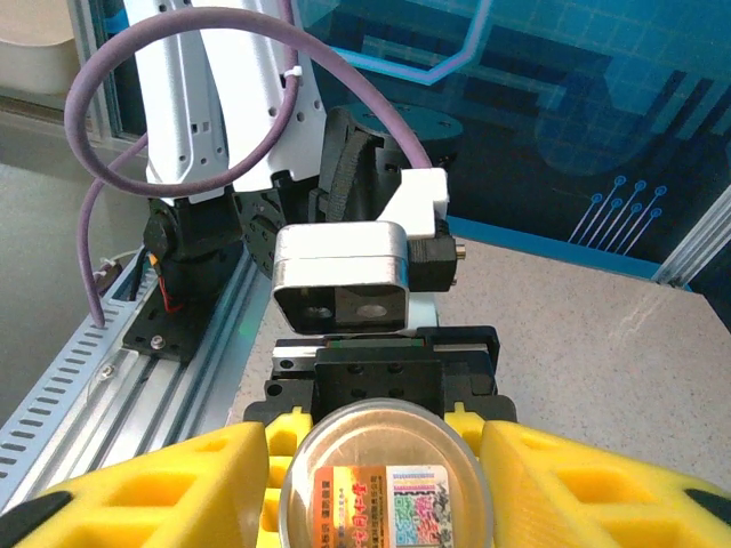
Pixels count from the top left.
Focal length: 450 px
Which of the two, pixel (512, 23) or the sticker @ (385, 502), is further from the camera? Pixel (512, 23) is more distant.
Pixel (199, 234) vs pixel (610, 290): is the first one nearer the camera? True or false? True
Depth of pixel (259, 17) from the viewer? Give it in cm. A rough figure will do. Approximately 16 centimetres.
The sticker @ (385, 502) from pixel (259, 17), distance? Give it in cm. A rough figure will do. Straight line: 16 centimetres.
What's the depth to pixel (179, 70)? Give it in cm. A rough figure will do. I'd say 33 centimetres.
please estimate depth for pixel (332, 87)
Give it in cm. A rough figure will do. Somewhere near 66 centimetres.
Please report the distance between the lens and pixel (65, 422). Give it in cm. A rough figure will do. The camera is 38 centimetres from pixel (65, 422).
